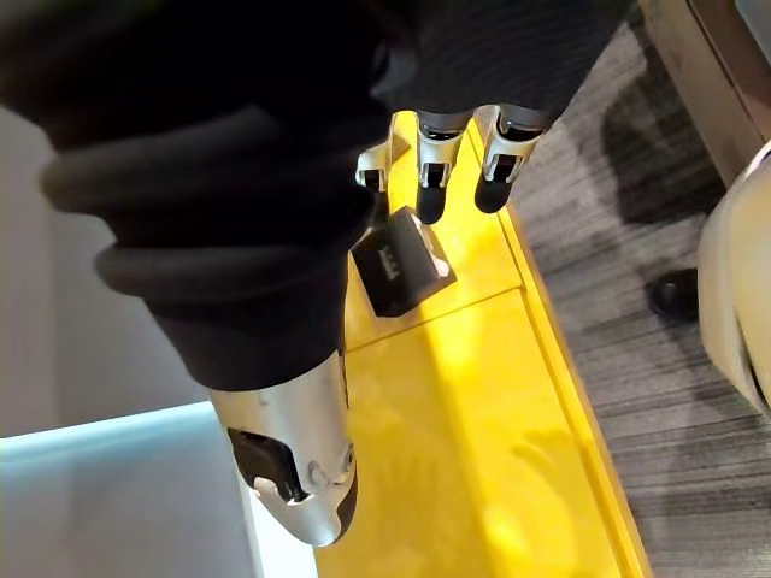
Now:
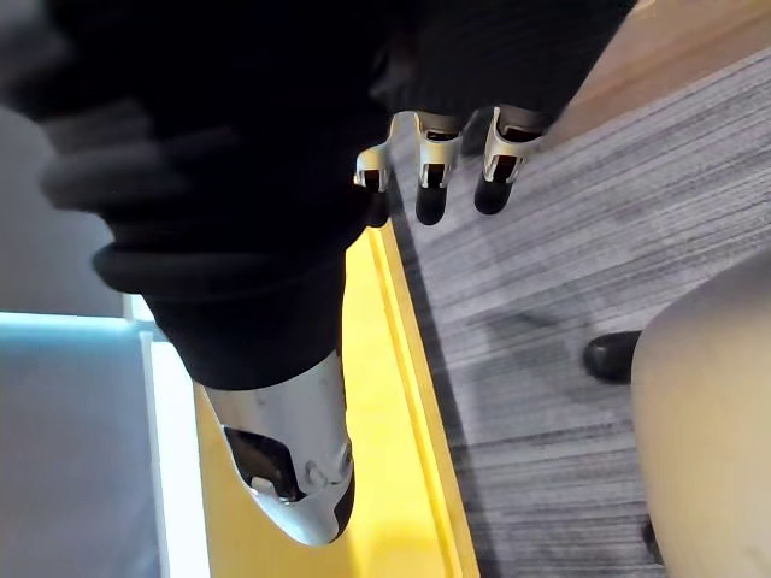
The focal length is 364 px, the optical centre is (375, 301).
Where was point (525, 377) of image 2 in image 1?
[745, 527]
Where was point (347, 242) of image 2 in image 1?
on the gripper
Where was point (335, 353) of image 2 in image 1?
on the gripper
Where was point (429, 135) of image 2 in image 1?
on the gripper
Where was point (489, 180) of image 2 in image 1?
on the gripper
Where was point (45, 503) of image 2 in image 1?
out of view
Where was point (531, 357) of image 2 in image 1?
[754, 502]
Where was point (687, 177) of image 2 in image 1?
out of view
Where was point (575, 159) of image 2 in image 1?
out of view
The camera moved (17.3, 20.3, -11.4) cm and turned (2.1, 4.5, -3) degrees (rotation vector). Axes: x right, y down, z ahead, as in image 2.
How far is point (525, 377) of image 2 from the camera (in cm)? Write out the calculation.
Same point in image 1: (745, 527)
Lens distortion: too large to triangulate
Estimated depth: about 57.3 cm
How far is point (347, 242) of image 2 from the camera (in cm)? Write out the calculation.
Same point in image 1: it moves with the camera, so can't triangulate
Estimated depth: about 6.4 cm
